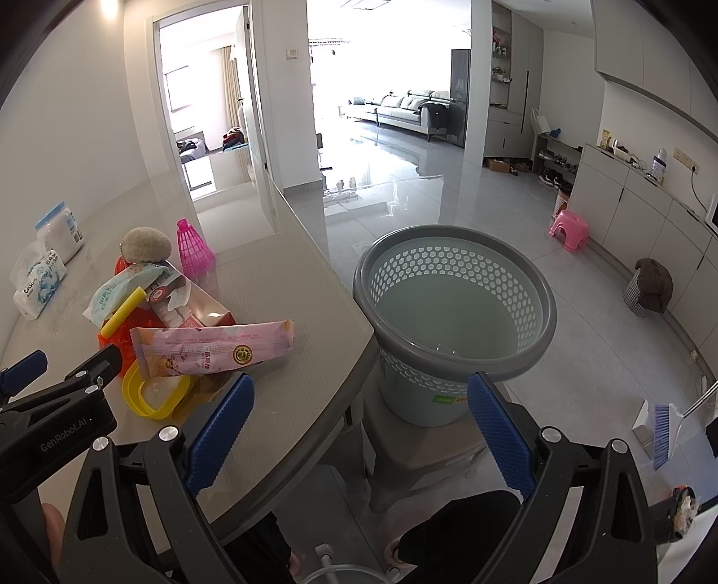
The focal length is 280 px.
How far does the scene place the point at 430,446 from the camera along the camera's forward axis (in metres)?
0.42

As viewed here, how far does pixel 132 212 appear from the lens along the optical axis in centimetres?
55.9

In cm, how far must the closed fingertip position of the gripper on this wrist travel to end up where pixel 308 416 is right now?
8.9

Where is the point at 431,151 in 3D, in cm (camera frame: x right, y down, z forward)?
(101.0, -219.3, 338.0)

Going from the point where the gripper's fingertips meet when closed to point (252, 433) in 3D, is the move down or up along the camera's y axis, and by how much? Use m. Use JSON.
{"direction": "down", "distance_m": 0.059}

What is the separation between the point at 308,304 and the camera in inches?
10.82

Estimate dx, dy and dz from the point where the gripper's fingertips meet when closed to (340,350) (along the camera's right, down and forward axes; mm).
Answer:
(-19, 1, 106)

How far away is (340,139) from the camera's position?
3952mm

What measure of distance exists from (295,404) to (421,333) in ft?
1.19

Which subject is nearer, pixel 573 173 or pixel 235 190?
pixel 235 190

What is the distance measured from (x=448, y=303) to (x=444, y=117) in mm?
4479

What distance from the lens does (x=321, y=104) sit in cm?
488.3

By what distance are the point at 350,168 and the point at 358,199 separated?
0.90m

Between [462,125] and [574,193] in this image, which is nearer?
[574,193]

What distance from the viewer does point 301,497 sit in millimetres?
701

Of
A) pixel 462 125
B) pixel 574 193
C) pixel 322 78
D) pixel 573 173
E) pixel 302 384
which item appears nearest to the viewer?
pixel 302 384

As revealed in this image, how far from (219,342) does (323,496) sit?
763mm

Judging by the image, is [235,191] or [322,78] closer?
[235,191]

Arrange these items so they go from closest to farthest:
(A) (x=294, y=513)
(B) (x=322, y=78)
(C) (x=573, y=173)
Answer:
(A) (x=294, y=513) < (C) (x=573, y=173) < (B) (x=322, y=78)

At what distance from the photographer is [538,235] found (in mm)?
1801

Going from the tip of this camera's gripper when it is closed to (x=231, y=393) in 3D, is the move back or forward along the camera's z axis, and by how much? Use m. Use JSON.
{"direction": "back", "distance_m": 0.040}

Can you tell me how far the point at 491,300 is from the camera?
425 millimetres

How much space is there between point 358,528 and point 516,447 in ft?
2.76

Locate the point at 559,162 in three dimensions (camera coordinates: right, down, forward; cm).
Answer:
(264.4, -190.6, 257.4)

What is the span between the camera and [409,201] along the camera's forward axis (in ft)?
7.16

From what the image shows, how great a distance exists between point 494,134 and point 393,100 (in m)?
3.06

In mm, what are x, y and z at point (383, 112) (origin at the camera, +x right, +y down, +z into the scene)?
(448, -3873, 4531)
